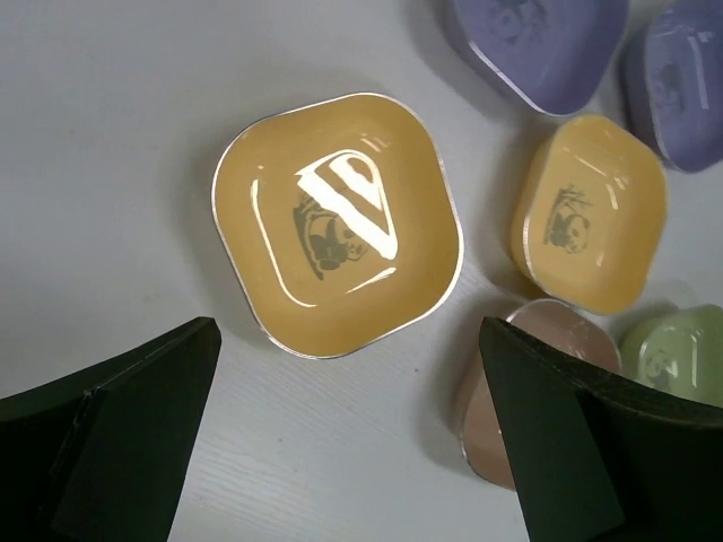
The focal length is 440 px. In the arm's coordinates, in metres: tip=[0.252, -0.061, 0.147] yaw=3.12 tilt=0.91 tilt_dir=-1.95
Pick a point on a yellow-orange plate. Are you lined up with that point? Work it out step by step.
Yellow-orange plate: pixel (337, 224)
Where the gripper would land if lowered vertically: (269, 294)
Error right in the image ≈ 0.046 m
Error up in the image ≈ 0.043 m
Image right, in the arm's axes = (cos(yaw), sin(yaw)) = (cos(3.12), sin(3.12)) = (-1.000, 0.022)
Image up, in the arm's axes = (-sin(yaw), cos(yaw)) = (-0.022, -1.000)
Move = error right × image right + error up × image up = 0.046 × (-1.000, 0.022) + 0.043 × (-0.022, -1.000) = (-0.047, -0.042) m
Goal = tip + move = (0.252, -0.061) + (-0.047, -0.042) = (0.205, -0.103) m
Length of the move = √((-0.047)² + (-0.042)²) = 0.063 m
Lined up (within 0.02 m)? 0.063 ≥ 0.02, so no
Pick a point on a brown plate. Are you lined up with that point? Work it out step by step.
Brown plate: pixel (486, 434)
Where the gripper would land if lowered vertically: (269, 294)
Error right in the image ≈ 0.173 m
Error up in the image ≈ -0.121 m
Image right, in the arm's axes = (cos(yaw), sin(yaw)) = (cos(3.12), sin(3.12)) = (-1.000, 0.022)
Image up, in the arm's axes = (-sin(yaw), cos(yaw)) = (-0.022, -1.000)
Move = error right × image right + error up × image up = 0.173 × (-1.000, 0.022) + (-0.121) × (-0.022, -1.000) = (-0.170, 0.125) m
Goal = tip + move = (0.252, -0.061) + (-0.170, 0.125) = (0.082, 0.064) m
Length of the move = √((-0.170)² + 0.125²) = 0.211 m
Lined up (within 0.02 m)? 0.211 ≥ 0.02, so no
